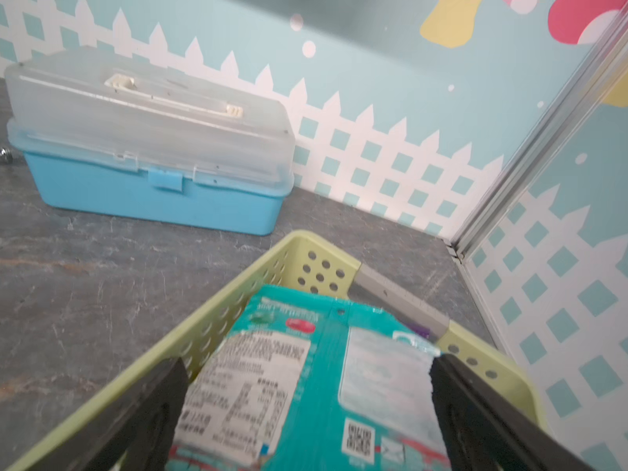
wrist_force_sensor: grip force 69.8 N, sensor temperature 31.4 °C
Q1. Check whether the distance from the camera to pixel (x=303, y=262) is below 0.1 m. (yes/no)
A1. no

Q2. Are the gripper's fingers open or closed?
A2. Open

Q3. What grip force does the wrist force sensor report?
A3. The wrist force sensor reports a grip force of 69.8 N.

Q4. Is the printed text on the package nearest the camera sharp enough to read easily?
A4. No, the small print is too blurry to read easily.

Q5. In this picture, how far from the camera is pixel (x=585, y=70)?
A5. 0.38 m

Q6. Check which of pixel (x=565, y=188) and the teal bag near (x=324, y=346) is farther from the camera.
A6. pixel (x=565, y=188)

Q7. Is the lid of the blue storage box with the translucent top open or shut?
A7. Shut

Q8. What's the distance to pixel (x=380, y=409) from the camera position?
A8. 0.12 m

